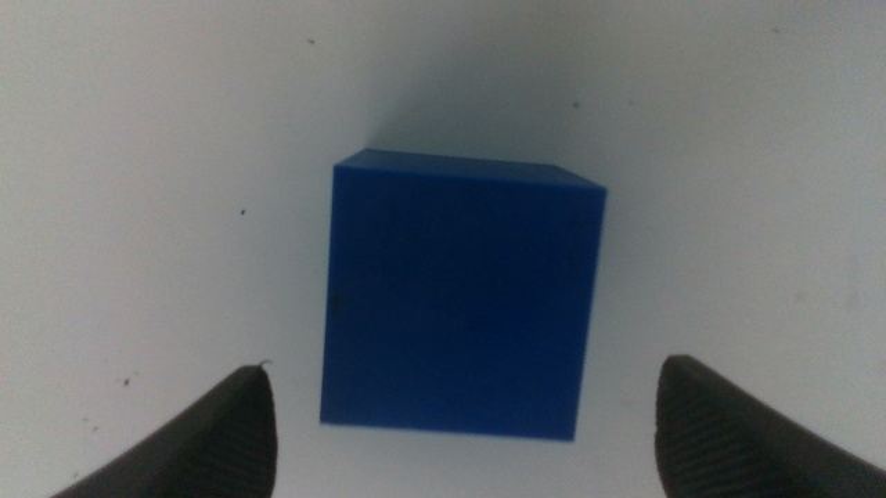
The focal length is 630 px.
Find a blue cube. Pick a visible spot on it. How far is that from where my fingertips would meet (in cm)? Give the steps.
Where the fingertips would meet: at (469, 402), depth: about 11.9 cm
Blue cube: at (465, 241), depth: about 12.0 cm
Forward = object depth - fingertip depth = 12.0 - 11.9 = 0.1 cm
Right of the fingertips: about -0.1 cm
Down from the fingertips: about -3.1 cm
Straight-line distance = sqrt(forward^2 + right^2 + down^2) = sqrt(0.1^2 + (-0.1)^2 + (-3.1)^2) = 3.1 cm
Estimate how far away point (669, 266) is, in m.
0.173
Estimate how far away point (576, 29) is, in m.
0.157
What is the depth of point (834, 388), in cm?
18.2
